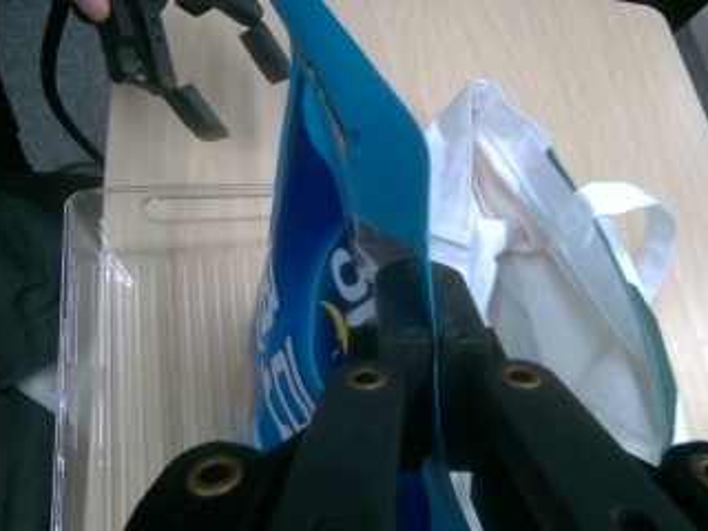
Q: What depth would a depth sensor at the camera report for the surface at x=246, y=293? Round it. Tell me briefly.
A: 13 inches or so.
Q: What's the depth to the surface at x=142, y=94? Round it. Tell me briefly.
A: 15 inches or so.
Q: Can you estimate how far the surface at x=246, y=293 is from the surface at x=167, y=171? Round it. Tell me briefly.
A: Straight line: 4 inches.
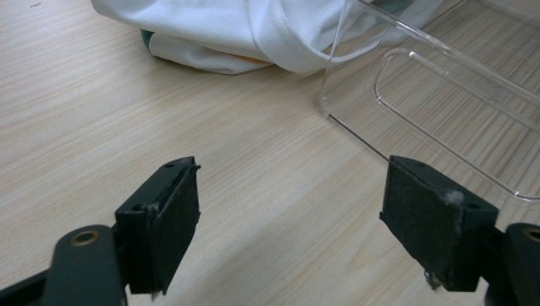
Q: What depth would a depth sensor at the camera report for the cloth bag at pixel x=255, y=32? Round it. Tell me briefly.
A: 7 inches or so.
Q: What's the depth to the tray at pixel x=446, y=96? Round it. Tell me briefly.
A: 8 inches or so.
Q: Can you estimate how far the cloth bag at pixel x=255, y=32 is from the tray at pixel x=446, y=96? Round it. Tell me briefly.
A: Straight line: 6 inches.
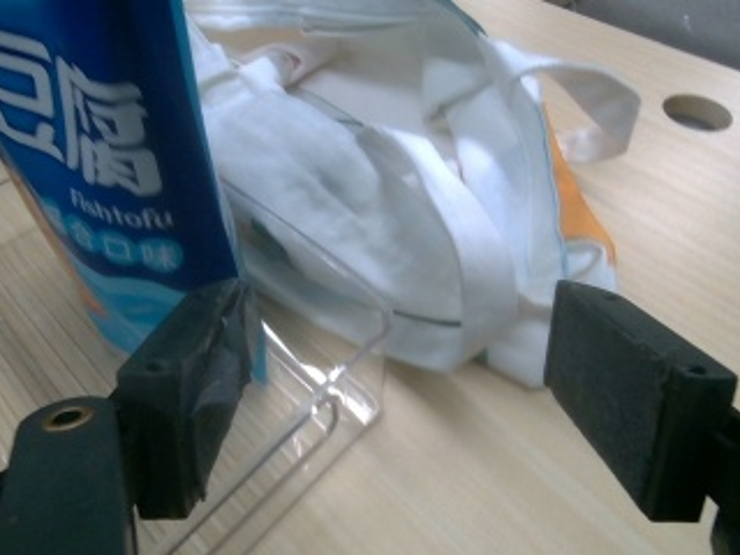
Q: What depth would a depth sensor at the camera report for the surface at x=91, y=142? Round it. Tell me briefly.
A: 5 inches or so.
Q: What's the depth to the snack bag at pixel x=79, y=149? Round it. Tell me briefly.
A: 6 inches or so.
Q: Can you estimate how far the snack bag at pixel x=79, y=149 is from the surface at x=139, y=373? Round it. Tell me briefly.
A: Straight line: 4 inches.
